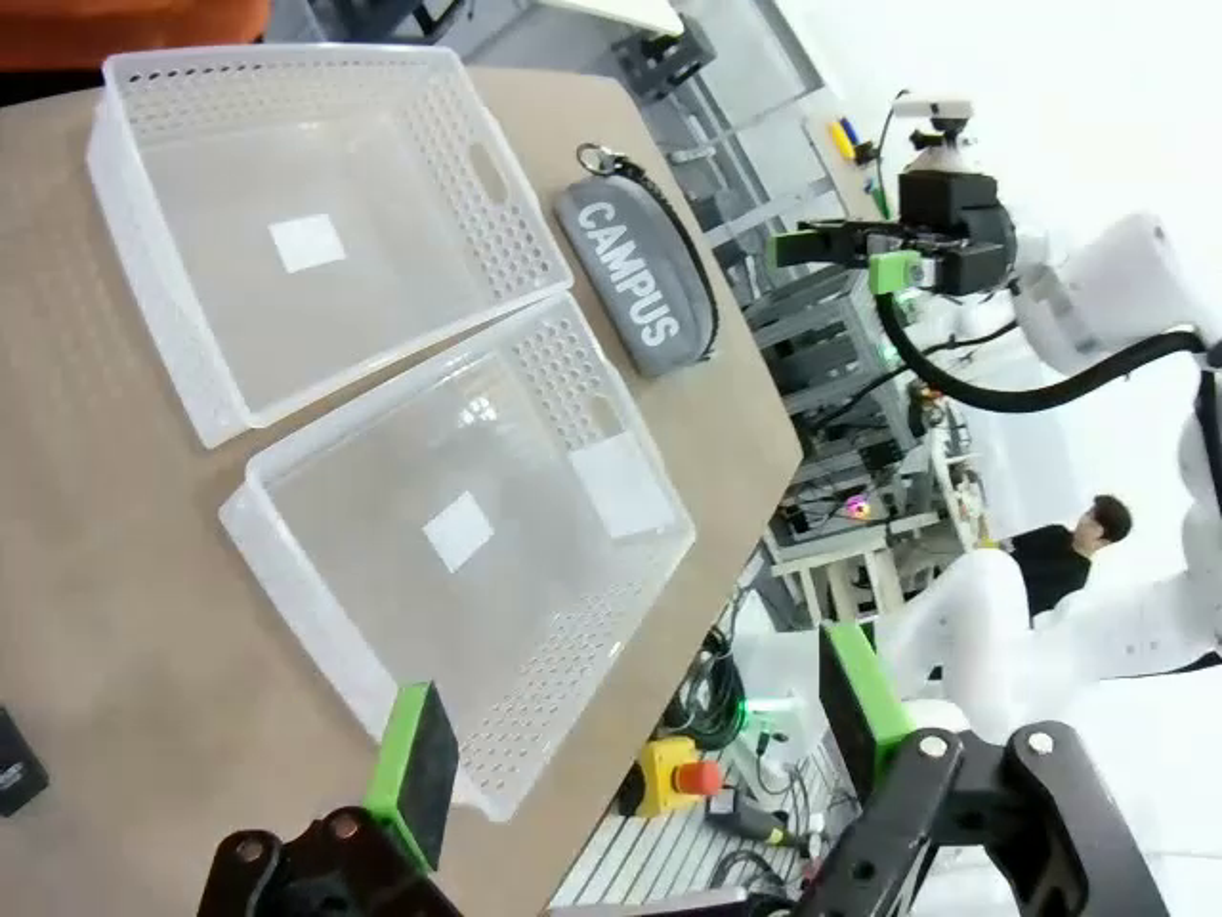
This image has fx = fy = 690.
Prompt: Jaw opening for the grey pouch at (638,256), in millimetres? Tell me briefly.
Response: A gripper closing on the grey pouch at (638,256) needs an opening of about 98mm.

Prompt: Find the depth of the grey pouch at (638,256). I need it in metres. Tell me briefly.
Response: The z-distance from the camera to the grey pouch at (638,256) is 0.641m.

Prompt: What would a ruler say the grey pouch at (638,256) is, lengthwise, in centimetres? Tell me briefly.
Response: In real life, the grey pouch at (638,256) is about 23.3cm long.

